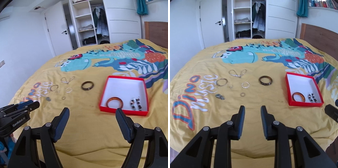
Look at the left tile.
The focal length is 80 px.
Depth reading at pixel (61, 93)? No need to be exact.
48 centimetres
ok so pixel (103, 69) and the red box at (134, 112), which one is further away from the camera in this shot
pixel (103, 69)
Which of these two is further from the camera: pixel (78, 33), pixel (157, 59)?
pixel (78, 33)
Which is farther from the spot the photo was taken from, pixel (72, 90) or pixel (89, 151)?
pixel (72, 90)
Say the depth of pixel (69, 116). No need to be exact.
33 centimetres
Roughly how far is pixel (157, 59) from the red box at (134, 112) in the actual scene? No need to be exact.
55 centimetres
Measure how far pixel (78, 33) and pixel (69, 116) are from each other. No need to be exact.
171 centimetres
